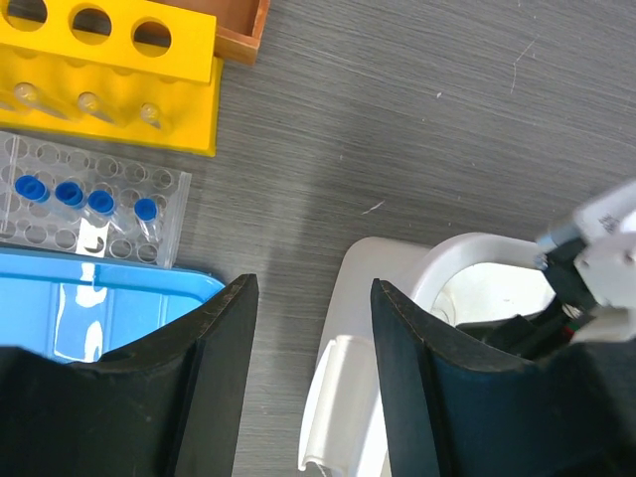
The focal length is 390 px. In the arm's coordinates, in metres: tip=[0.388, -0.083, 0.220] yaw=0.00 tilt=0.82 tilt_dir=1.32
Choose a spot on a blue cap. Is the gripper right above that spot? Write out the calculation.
Blue cap: pixel (30, 186)
Going straight down, the gripper lands at: (256, 237)
Gap right in the image: about -0.145 m
Gap up in the image: about 0.039 m
Image right, in the arm's axes = (cos(yaw), sin(yaw)) = (cos(0.00), sin(0.00)) = (1.000, 0.000)
Image up, in the arm's axes = (-sin(yaw), cos(yaw)) = (0.000, 1.000)
Move = gap right * image right + gap up * image up = -0.145 * (1.000, 0.000) + 0.039 * (0.000, 1.000) = (-0.145, 0.039) m
Goal = tip + move = (0.388, -0.083) + (-0.145, 0.039) = (0.243, -0.044) m
Distance to move = sqrt((-0.145)^2 + 0.039^2) = 0.150 m
Lined up (within 0.02 m)? 0.150 >= 0.02, so no
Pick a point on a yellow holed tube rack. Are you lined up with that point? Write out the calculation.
Yellow holed tube rack: pixel (111, 86)
Going straight down, the gripper lands at: (256, 237)
Gap right in the image: about -0.110 m
Gap up in the image: about 0.116 m
Image right, in the arm's axes = (cos(yaw), sin(yaw)) = (cos(0.00), sin(0.00)) = (1.000, 0.000)
Image up, in the arm's axes = (-sin(yaw), cos(yaw)) = (0.000, 1.000)
Move = gap right * image right + gap up * image up = -0.110 * (1.000, 0.000) + 0.116 * (0.000, 1.000) = (-0.110, 0.116) m
Goal = tip + move = (0.388, -0.083) + (-0.110, 0.116) = (0.278, 0.033) m
Distance to move = sqrt((-0.110)^2 + 0.116^2) = 0.160 m
Lined up (within 0.02 m)? 0.160 >= 0.02, so no
